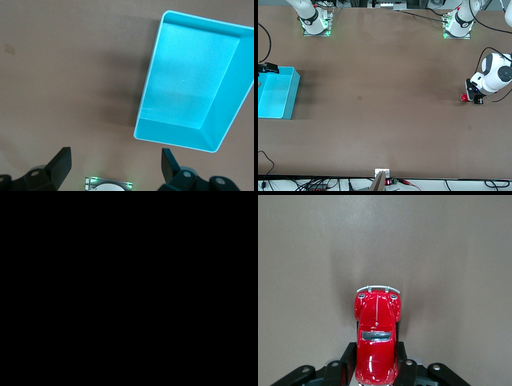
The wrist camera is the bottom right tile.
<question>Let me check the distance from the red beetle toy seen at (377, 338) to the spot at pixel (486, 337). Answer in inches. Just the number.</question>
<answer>5.0</answer>
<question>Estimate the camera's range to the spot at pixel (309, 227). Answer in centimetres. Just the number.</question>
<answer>15.0</answer>
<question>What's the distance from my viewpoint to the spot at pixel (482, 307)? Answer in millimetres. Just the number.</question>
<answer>167</answer>
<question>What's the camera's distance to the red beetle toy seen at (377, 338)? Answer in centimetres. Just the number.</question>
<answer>13.5</answer>
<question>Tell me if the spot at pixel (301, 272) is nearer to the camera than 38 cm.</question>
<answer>yes</answer>
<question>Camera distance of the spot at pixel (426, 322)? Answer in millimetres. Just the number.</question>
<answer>167</answer>
